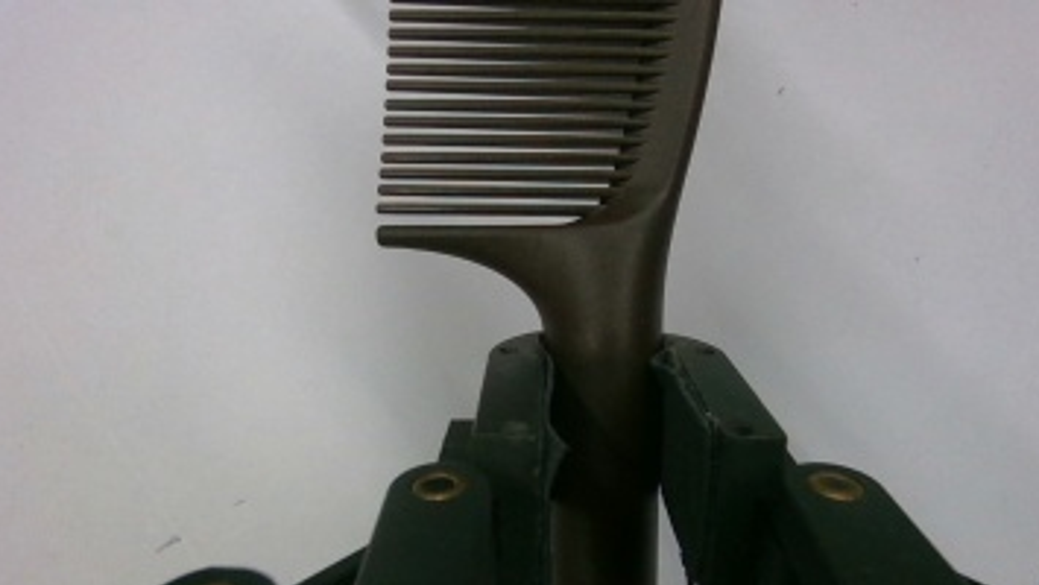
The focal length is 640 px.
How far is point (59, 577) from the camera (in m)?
0.153
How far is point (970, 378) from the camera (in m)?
0.170
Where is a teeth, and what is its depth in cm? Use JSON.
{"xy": [522, 80], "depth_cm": 7.9}
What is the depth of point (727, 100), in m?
0.195
